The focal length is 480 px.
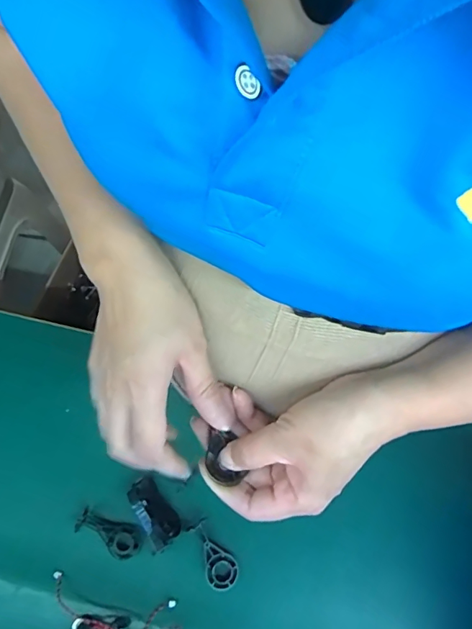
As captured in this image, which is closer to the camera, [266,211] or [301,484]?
[266,211]

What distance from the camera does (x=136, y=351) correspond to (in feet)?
0.900

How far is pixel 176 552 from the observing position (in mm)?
435

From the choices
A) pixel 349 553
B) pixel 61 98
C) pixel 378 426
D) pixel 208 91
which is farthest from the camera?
pixel 349 553

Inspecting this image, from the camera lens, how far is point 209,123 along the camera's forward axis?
6.33 inches

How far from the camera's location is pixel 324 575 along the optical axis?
1.446 ft

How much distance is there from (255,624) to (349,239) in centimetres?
39.6

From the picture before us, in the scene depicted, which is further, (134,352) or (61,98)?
(134,352)

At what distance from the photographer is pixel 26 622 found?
16.76 inches

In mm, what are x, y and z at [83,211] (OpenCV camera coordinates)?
(-91, -62, 284)

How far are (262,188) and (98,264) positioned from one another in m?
0.154

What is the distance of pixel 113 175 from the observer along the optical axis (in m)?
0.201

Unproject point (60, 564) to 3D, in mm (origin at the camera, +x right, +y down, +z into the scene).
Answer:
(-163, 231, 440)

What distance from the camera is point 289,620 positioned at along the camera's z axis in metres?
0.426

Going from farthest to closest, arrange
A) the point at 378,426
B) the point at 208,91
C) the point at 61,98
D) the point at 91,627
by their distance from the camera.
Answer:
the point at 91,627
the point at 378,426
the point at 61,98
the point at 208,91

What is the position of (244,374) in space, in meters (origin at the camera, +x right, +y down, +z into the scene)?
(0.005, 0.039, 0.308)

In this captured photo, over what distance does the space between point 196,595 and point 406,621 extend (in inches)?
7.45

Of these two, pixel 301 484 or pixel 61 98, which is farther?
pixel 301 484

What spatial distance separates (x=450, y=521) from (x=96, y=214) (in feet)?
1.422

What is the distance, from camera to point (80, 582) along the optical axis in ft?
1.415

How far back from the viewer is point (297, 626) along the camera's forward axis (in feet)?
1.392

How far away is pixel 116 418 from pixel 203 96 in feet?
0.636

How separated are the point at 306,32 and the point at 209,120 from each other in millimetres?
40
